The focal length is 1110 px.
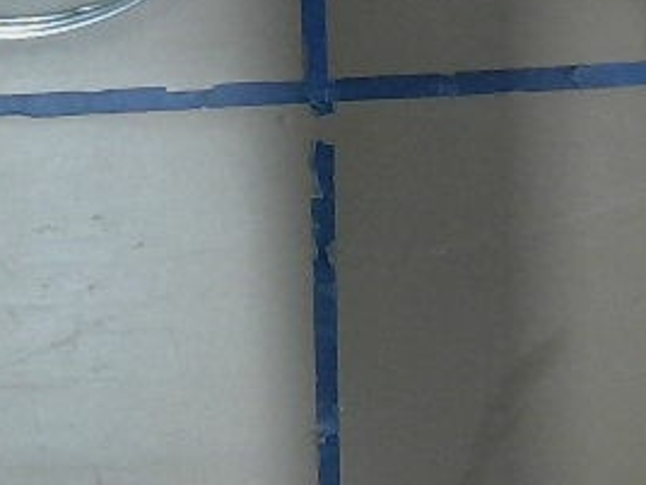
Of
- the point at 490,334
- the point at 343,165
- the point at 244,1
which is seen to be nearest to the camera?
the point at 244,1

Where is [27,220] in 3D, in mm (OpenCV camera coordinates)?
(-126, -9, 467)

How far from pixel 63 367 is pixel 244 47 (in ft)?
0.541

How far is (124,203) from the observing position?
468 mm

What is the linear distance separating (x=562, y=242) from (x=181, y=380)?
17.5cm

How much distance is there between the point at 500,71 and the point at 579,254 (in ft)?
0.290

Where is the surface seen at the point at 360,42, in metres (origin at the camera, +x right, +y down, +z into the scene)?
(0.015, -0.081, 0.452)

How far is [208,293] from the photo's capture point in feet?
1.595

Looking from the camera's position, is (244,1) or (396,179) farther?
(396,179)

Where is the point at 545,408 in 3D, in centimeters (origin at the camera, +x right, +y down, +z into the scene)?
(9.7, 7.3, 52.0)

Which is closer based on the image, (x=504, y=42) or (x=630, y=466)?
(x=504, y=42)

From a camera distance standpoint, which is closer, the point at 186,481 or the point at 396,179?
the point at 396,179

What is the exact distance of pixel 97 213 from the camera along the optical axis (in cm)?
46.8

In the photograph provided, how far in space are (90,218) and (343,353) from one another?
12.6cm

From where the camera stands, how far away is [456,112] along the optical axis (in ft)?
1.531

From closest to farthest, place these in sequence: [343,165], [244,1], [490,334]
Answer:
[244,1] → [343,165] → [490,334]

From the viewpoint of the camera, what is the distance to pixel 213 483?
0.520 m

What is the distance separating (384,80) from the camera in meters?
0.459

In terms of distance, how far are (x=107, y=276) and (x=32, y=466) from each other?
10.1cm

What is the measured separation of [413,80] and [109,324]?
0.168m

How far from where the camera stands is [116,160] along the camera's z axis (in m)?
0.461

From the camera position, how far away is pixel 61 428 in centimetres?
50.4

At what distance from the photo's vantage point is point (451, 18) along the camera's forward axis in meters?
0.452
